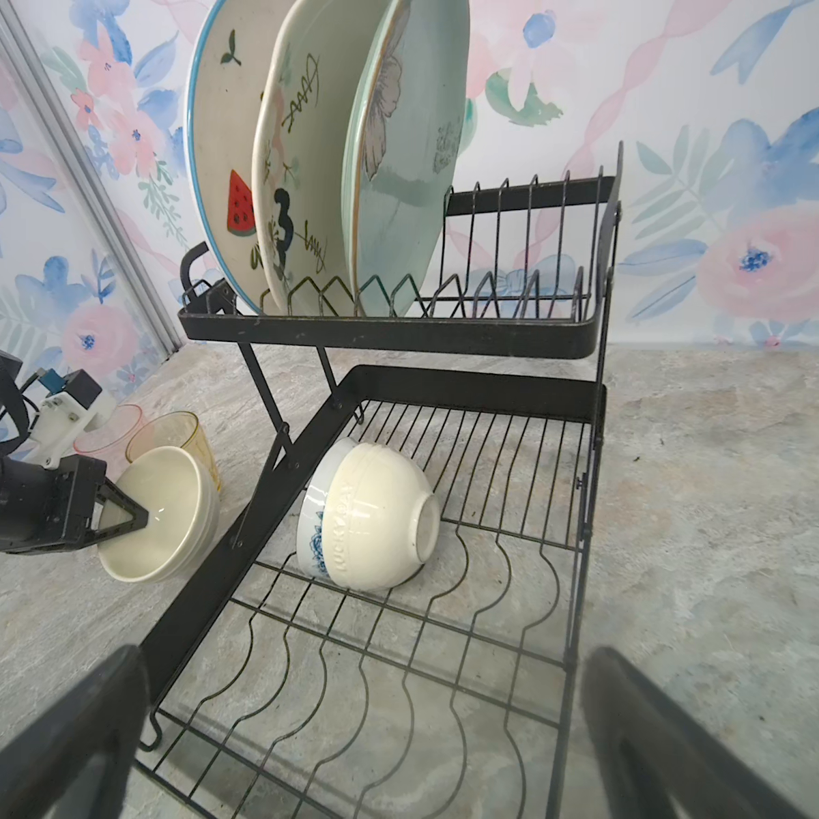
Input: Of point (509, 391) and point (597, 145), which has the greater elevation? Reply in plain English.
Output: Of point (509, 391) and point (597, 145), point (597, 145) is higher.
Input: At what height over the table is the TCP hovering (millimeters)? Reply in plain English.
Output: To bring its tips level with the table, the hand must descend 264 mm.
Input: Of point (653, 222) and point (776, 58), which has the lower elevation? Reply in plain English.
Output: The one that's lower is point (653, 222).
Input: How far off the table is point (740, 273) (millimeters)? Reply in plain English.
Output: Point (740, 273) is 68 mm above the table.
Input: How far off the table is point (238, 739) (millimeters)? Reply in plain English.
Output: Measured up from the table, point (238, 739) is at 0 mm.
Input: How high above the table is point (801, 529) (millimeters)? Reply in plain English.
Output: Point (801, 529) is 0 mm above the table.
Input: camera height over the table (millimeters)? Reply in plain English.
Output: The lens's height over the table is 359 mm.
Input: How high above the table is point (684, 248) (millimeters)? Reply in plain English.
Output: Point (684, 248) is 101 mm above the table.
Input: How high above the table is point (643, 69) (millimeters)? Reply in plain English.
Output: Measured up from the table, point (643, 69) is at 275 mm.
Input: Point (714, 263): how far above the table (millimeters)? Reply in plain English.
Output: Point (714, 263) is 81 mm above the table.
